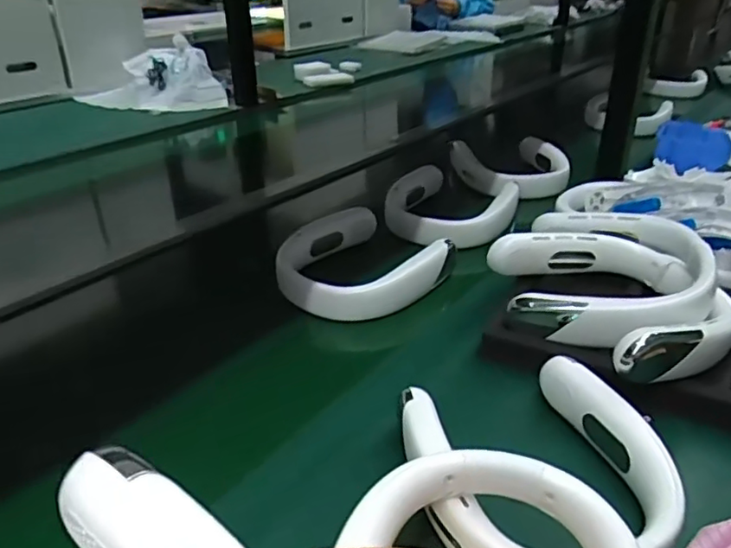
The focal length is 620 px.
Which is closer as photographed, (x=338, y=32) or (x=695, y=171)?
(x=695, y=171)

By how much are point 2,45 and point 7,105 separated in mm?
134

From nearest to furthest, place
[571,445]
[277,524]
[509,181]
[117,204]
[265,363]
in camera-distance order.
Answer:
1. [277,524]
2. [571,445]
3. [265,363]
4. [509,181]
5. [117,204]

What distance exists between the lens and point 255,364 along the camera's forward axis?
659 mm

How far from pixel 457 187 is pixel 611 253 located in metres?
0.52

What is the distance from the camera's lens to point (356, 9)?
2.27 m

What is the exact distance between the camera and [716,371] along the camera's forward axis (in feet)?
1.86

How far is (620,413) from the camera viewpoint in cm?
48.2

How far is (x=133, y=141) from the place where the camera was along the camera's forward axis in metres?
1.53

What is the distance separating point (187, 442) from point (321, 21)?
1.94 meters

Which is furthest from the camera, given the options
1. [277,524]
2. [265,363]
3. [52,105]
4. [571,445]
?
[52,105]

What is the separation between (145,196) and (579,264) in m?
1.38

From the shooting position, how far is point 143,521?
200mm

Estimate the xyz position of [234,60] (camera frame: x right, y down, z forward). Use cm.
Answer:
(-31.0, -51.2, 150.0)

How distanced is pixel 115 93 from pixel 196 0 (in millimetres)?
1249

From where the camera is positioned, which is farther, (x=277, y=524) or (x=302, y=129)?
(x=302, y=129)

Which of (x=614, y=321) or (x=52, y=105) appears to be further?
(x=52, y=105)

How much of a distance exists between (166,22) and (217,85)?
115.0cm

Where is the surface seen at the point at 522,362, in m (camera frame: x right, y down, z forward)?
(0.153, 0.087, 0.596)

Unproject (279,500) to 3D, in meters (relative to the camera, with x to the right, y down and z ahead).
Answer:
(-0.067, 0.180, 0.496)

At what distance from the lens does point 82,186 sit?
1619 millimetres

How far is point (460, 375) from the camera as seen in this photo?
0.61 meters

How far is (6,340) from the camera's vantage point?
5.561 ft
